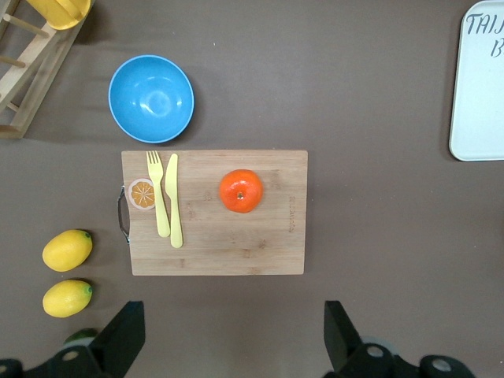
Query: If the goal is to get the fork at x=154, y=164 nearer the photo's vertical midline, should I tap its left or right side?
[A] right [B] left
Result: B
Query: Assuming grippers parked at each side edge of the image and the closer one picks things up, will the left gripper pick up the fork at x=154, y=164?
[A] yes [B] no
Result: A
